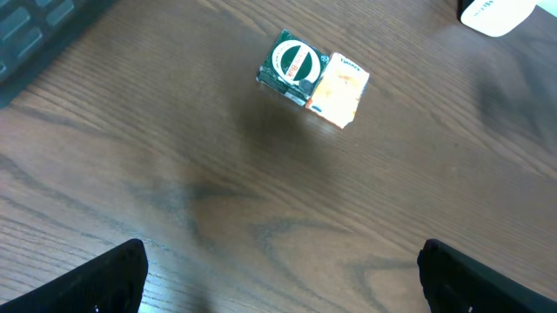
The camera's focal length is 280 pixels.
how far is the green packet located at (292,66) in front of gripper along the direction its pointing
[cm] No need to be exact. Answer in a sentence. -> For the fingertips to be even with the green packet located at (292,66), the arm must advance 25 cm.
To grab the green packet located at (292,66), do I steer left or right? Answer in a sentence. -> In this image, the green packet located at (292,66) sits on the gripper's right.
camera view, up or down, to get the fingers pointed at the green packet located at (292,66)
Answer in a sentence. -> For the jaws to point directly at the green packet located at (292,66), the camera frame direction is up.
